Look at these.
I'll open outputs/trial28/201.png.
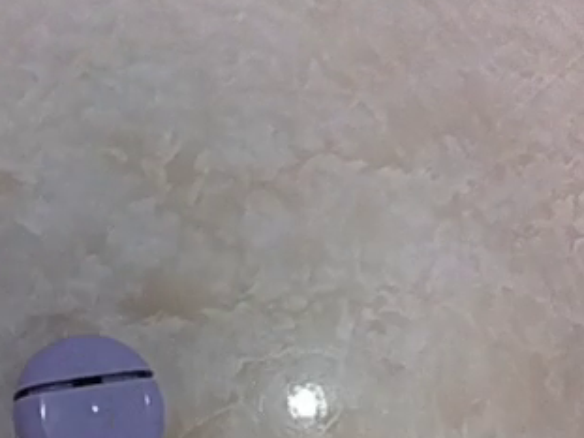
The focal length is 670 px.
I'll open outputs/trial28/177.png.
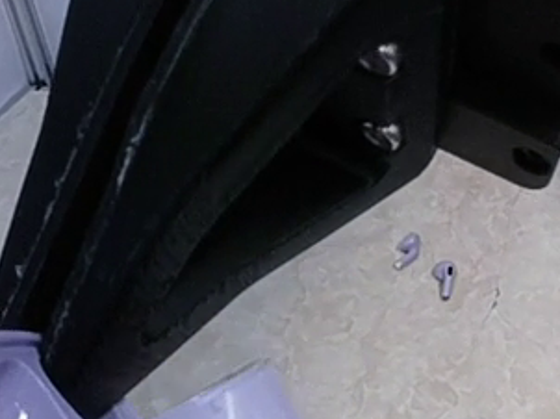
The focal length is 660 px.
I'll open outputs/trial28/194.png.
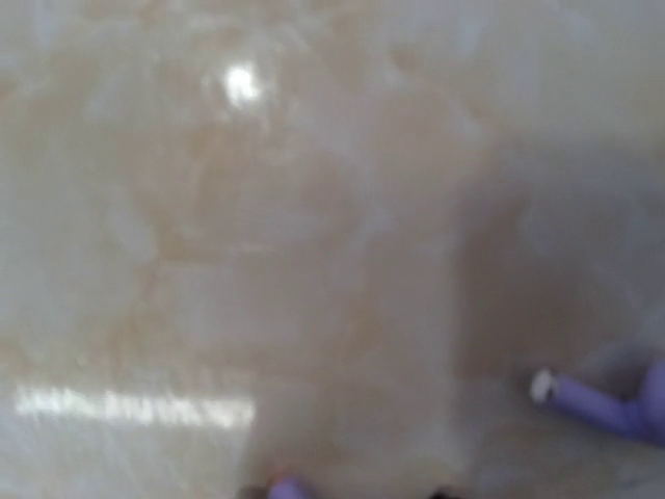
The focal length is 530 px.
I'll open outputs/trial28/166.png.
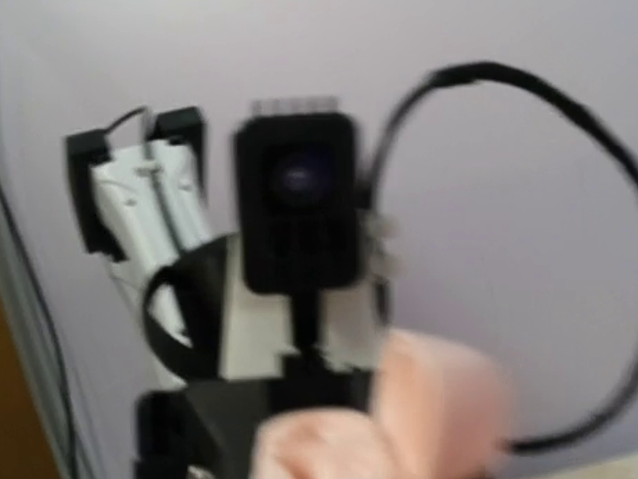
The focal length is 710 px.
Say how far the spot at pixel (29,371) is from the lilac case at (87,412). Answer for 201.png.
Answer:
around 24 mm
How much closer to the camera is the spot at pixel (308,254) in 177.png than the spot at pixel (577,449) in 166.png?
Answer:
202 mm
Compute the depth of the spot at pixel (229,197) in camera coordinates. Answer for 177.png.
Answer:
around 78 mm
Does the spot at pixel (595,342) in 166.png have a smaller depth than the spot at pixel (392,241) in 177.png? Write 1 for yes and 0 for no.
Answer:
0
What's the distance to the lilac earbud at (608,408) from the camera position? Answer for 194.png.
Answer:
around 81 mm
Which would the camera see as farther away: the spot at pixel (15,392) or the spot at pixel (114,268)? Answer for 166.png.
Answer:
the spot at pixel (15,392)
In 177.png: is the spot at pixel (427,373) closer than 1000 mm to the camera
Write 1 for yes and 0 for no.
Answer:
1
